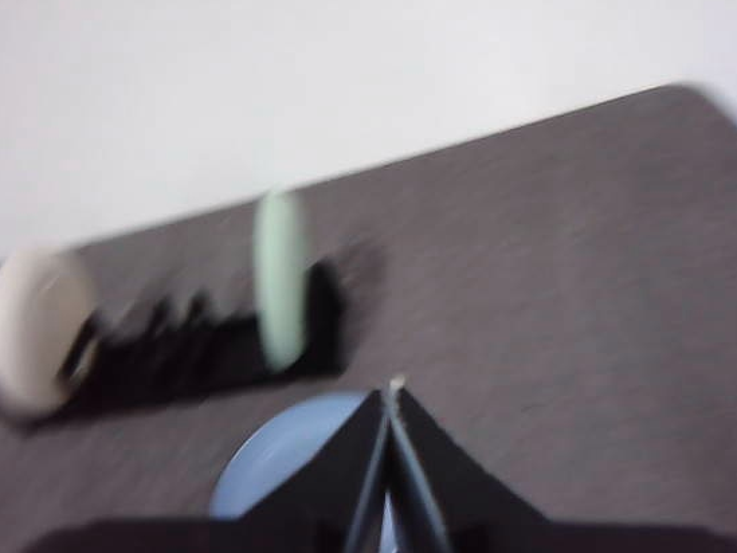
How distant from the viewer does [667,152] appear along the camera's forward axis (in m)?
0.778

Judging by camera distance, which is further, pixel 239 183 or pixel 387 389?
pixel 239 183

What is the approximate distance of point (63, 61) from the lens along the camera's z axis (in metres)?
0.861

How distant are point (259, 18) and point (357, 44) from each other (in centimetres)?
13.5

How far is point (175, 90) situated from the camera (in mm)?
890

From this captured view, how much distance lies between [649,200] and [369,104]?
41.8 cm

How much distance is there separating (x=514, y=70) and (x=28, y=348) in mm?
714

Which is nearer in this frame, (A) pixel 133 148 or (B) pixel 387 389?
(B) pixel 387 389

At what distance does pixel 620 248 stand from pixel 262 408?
0.436m

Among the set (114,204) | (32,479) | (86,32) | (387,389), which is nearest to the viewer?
(387,389)

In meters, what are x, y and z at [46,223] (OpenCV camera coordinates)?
(-0.536, -0.088, 1.038)

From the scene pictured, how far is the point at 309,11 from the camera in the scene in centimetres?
82.0

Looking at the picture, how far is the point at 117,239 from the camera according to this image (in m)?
1.027

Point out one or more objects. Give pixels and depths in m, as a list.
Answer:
- blue plate (289, 457): 0.595 m
- rack (195, 349): 0.713 m

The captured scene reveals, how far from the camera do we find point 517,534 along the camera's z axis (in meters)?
0.056

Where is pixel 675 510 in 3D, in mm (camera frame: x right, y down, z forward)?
(236, 180, 456)

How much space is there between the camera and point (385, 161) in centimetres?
96.9

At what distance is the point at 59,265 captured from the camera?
0.696 metres
